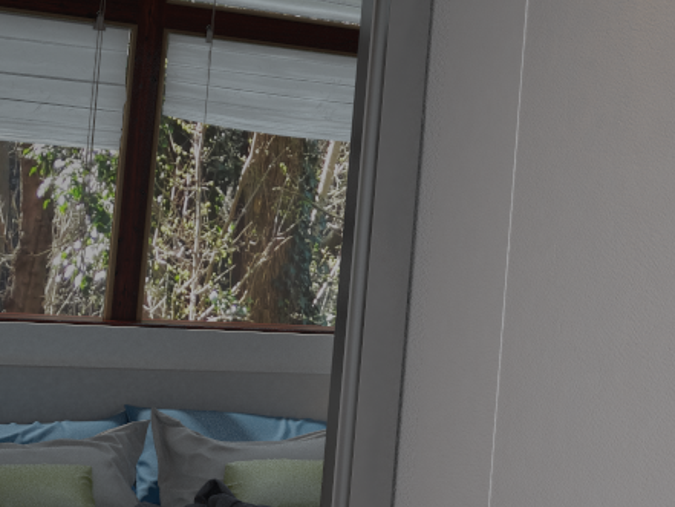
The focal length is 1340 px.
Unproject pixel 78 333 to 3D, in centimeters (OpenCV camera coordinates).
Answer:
(-99, 30, 533)

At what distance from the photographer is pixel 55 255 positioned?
17.8 ft

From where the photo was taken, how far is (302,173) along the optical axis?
18.7ft

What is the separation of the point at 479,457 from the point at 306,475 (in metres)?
3.63

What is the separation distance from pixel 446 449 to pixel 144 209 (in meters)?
4.31

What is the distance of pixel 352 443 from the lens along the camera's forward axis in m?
1.41

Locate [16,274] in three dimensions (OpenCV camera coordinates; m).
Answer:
(-1.24, 0.07, 5.38)

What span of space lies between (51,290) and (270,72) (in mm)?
1237

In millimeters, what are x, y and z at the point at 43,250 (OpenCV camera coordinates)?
(-1141, -20, 5408)

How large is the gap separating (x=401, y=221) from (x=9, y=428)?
3.87 metres

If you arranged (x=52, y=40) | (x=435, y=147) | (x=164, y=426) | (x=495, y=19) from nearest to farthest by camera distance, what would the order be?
(x=495, y=19) → (x=435, y=147) → (x=164, y=426) → (x=52, y=40)

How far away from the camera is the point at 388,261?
4.63 ft

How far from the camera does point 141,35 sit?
5.47 m

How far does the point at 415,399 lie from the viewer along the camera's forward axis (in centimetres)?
139

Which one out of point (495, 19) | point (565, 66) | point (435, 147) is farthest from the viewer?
point (435, 147)

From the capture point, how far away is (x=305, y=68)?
5671mm

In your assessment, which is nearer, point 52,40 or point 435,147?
point 435,147

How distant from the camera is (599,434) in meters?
1.03

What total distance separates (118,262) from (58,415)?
64 cm

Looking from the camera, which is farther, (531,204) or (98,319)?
(98,319)

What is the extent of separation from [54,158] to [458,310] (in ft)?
14.1

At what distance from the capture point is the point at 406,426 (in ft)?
4.63
